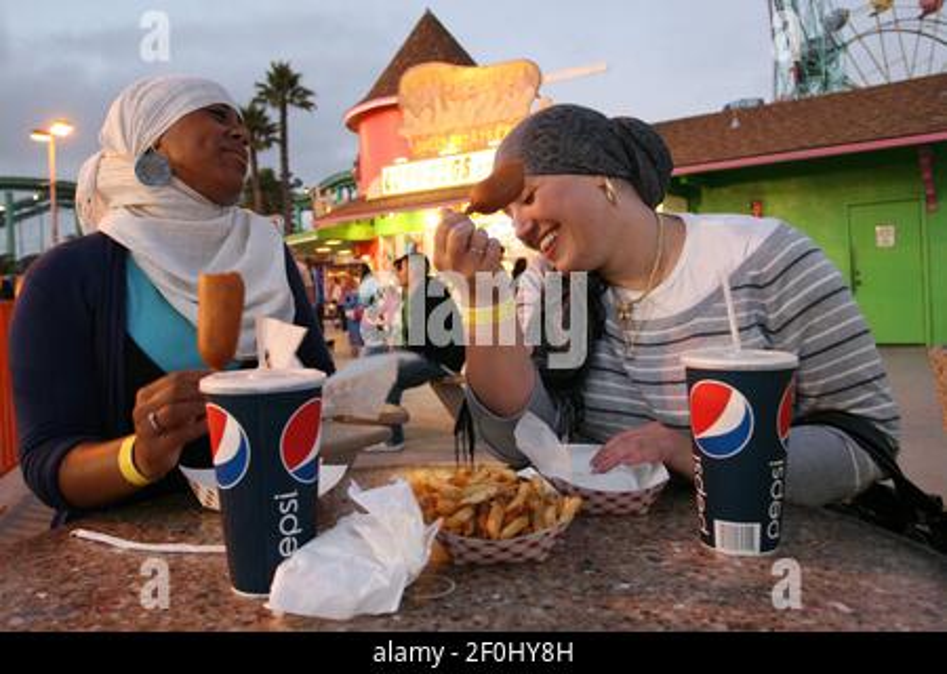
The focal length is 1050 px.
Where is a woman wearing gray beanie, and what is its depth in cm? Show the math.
Position in the image: (657, 308)
Opposite edges: (447, 215), (893, 439)
Size in the image = √((893 - 447)² + (439 - 215)²) = 499 px
Actual size ≈ 59.9 cm
Distance = focal length · actual size / size in the image = 1050 · 59.9 / 499 = 126.0 cm
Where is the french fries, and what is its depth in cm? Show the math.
Position in the image: (491, 502)
Opposite edges: (415, 493), (577, 510)
Size in the image = √((577 - 415)² + (510 - 493)²) = 163 px
Actual size ≈ 15.3 cm
Distance = focal length · actual size / size in the image = 1050 · 15.3 / 163 = 98.6 cm
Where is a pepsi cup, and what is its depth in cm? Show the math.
Position in the image: (264, 466)
Opposite edges: (262, 595), (266, 369)
Size in the image = √((266 - 262)² + (595 - 369)²) = 226 px
Actual size ≈ 18.7 cm
Distance = focal length · actual size / size in the image = 1050 · 18.7 / 226 = 86.9 cm
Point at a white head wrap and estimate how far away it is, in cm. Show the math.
Position in the image: (179, 209)
Opposite edges: (110, 108), (255, 352)
Size in the image = √((255 - 110)² + (352 - 108)²) = 284 px
Actual size ≈ 38.0 cm
Distance = focal length · actual size / size in the image = 1050 · 38.0 / 284 = 140.5 cm
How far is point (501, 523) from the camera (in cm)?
96.1
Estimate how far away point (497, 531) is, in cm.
95.3
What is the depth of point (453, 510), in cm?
97.6
